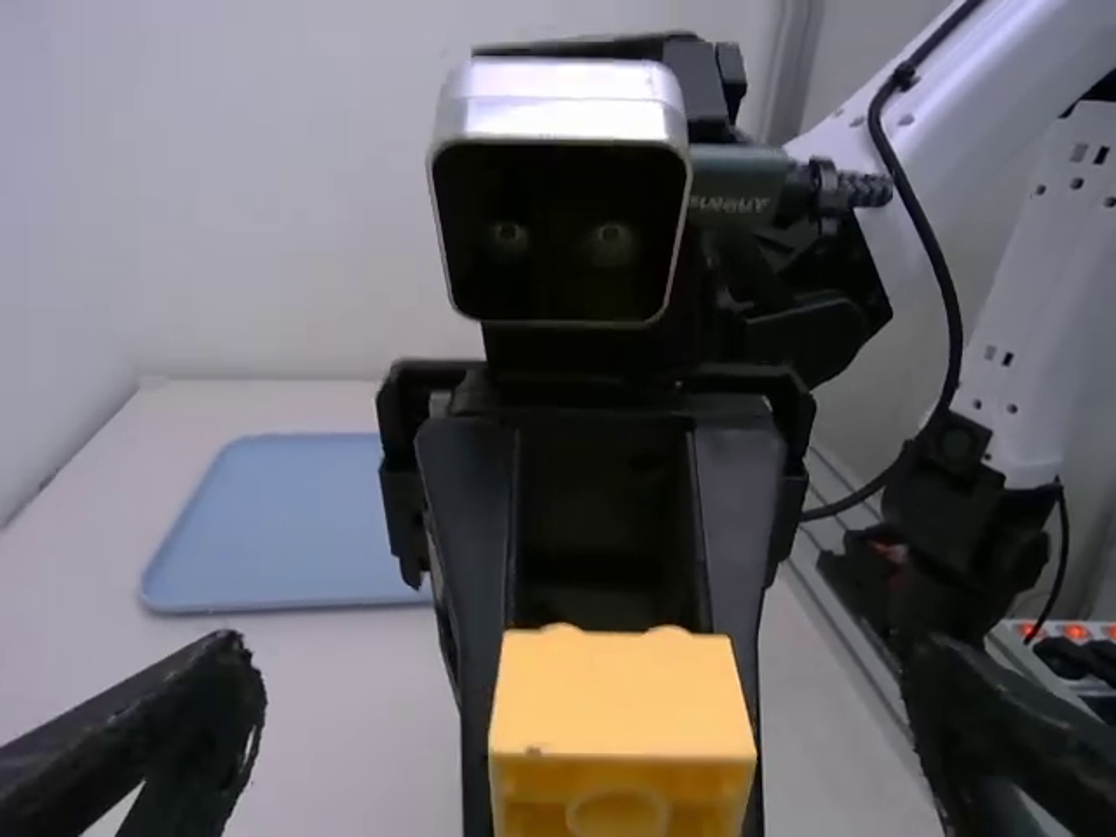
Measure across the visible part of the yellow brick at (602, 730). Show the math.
Real size ≈ 3.1 cm
Edges: (490, 730), (750, 730)
Size in pixels = 750 − 490 = 260 px
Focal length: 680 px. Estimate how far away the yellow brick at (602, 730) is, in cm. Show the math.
Depth = focal length × real size ÷ size in pixels = 680 × 3.1 ÷ 260 = 8.1 cm
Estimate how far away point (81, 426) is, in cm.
73.1
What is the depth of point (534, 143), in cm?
10.2
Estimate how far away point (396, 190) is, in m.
0.809
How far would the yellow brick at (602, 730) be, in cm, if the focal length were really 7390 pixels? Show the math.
Depth = focal length × real size ÷ size in pixels = 7390 × 3.1 ÷ 260 = 88.1 cm
